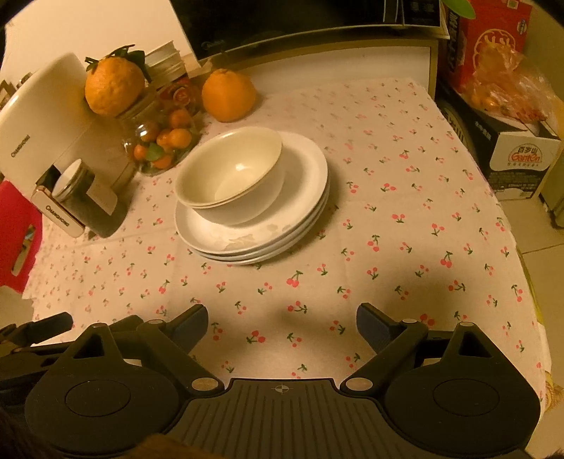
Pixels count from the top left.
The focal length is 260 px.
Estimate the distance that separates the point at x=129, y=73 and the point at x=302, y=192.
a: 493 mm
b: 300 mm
b: 300 mm
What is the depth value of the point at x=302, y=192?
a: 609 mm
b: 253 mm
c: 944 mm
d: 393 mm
b: 253 mm
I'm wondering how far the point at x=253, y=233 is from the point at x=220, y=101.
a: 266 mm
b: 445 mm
a: 266 mm
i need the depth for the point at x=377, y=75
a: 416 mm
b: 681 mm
a: 416 mm
